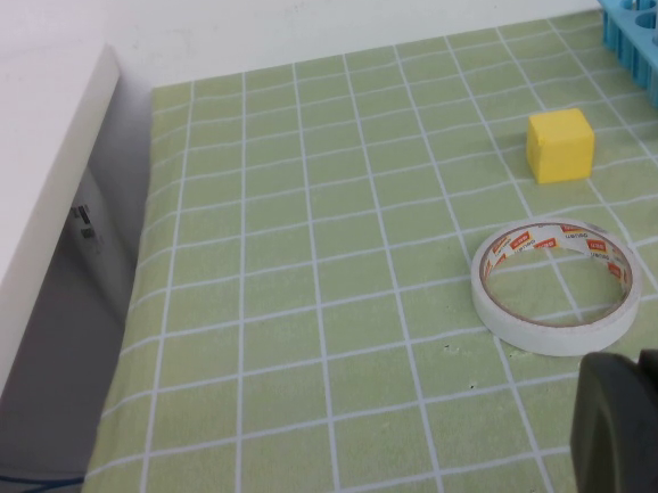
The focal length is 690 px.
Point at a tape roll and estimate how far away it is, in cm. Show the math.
Position in the image: (535, 336)
Edge pixels: (471, 287), (641, 287)
Span in the image = 641 - 471 = 170 px
Physical span: about 9.3 cm
Depth = focal length * physical span / span in the image = 690 * 9.3 / 170 = 37.7 cm
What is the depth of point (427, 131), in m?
0.57
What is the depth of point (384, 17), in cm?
67.0
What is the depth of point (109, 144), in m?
0.72
